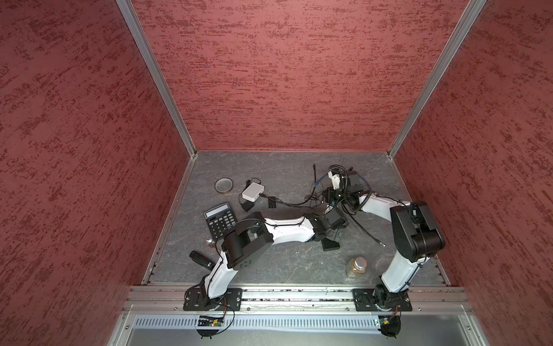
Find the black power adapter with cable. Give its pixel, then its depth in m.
(246, 205), 0.986 m
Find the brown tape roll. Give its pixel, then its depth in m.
(223, 185), 1.081 m
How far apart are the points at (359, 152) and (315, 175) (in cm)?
35.3
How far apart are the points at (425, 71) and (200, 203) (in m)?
1.192
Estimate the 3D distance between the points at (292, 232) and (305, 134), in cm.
72.2
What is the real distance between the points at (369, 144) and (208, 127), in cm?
93.1
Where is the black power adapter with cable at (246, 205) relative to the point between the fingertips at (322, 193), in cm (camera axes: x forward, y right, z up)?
-0.4, -36.0, -5.8
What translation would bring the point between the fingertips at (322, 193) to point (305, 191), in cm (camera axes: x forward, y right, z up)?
8.6, -7.1, 0.1
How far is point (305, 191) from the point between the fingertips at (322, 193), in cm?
11.5
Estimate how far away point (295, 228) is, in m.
0.589
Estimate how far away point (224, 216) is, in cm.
94.2
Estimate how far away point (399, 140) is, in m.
1.198
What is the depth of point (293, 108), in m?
1.042
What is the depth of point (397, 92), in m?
0.994
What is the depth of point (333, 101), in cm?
101.4
